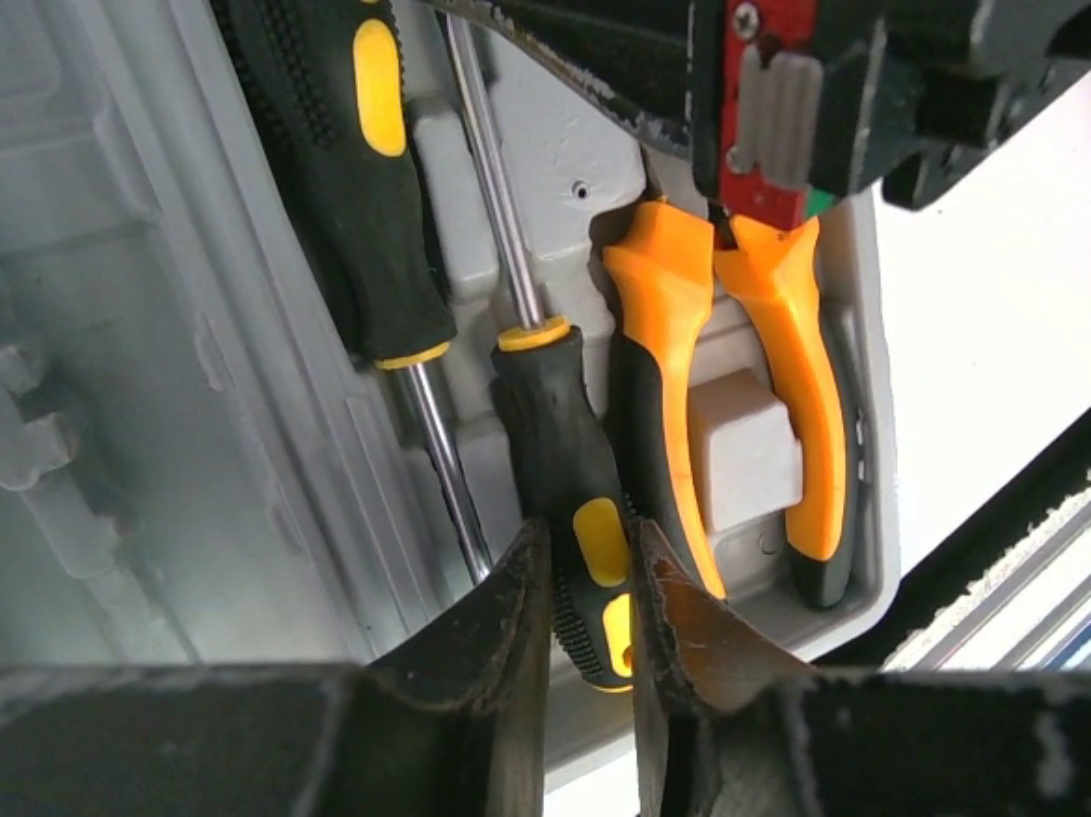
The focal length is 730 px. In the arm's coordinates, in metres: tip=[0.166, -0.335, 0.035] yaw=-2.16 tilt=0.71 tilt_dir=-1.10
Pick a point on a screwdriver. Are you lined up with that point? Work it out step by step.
Screwdriver: at (565, 464)
Spot straight below the gripper: (590, 538)
Gap right in the picture ≈ -0.006 m
Gap up in the picture ≈ 0.018 m
Picture right, in the arm's axes = (cos(yaw), sin(yaw)) = (cos(-2.16), sin(-2.16)) = (-0.556, -0.831)
Picture up, in the arm's axes = (-sin(yaw), cos(yaw)) = (0.831, -0.556)
Move = gap right * picture right + gap up * picture up = -0.006 * (-0.556, -0.831) + 0.018 * (0.831, -0.556) = (0.018, -0.005) m
Goal = tip + move = (0.166, -0.335) + (0.018, -0.005) = (0.184, -0.340) m
Distance to move = sqrt(0.018^2 + (-0.005)^2) = 0.019 m
Lined up (within 0.02 m)? 0.019 < 0.02, so yes
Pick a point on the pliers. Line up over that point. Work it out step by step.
Pliers: at (667, 265)
Spot straight below the gripper: (590, 538)
Gap right in the picture ≈ 0.017 m
Gap up in the picture ≈ 0.054 m
Picture right, in the arm's axes = (cos(yaw), sin(yaw)) = (cos(-2.16), sin(-2.16)) = (-0.556, -0.831)
Picture up, in the arm's axes = (-sin(yaw), cos(yaw)) = (0.831, -0.556)
Move = gap right * picture right + gap up * picture up = 0.017 * (-0.556, -0.831) + 0.054 * (0.831, -0.556) = (0.035, -0.044) m
Goal = tip + move = (0.166, -0.335) + (0.035, -0.044) = (0.201, -0.379) m
Distance to move = sqrt(0.035^2 + (-0.044)^2) = 0.056 m
Lined up to begin with (within 0.02 m)? 0.056 >= 0.02, so no
